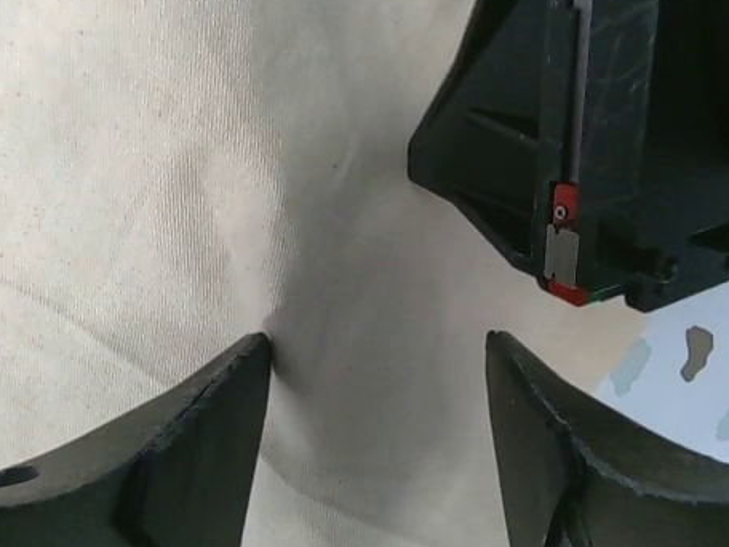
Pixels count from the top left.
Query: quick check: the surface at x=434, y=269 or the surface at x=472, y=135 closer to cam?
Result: The surface at x=472, y=135.
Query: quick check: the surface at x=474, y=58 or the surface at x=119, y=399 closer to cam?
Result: The surface at x=474, y=58.
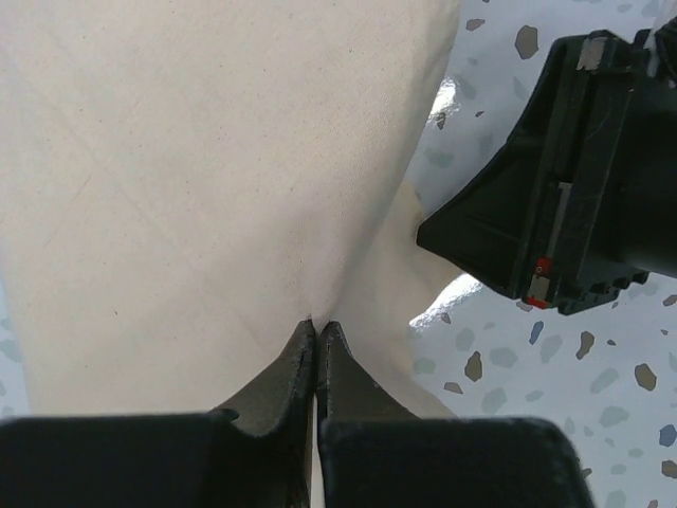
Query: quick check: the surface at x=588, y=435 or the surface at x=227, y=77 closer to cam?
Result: The surface at x=227, y=77.
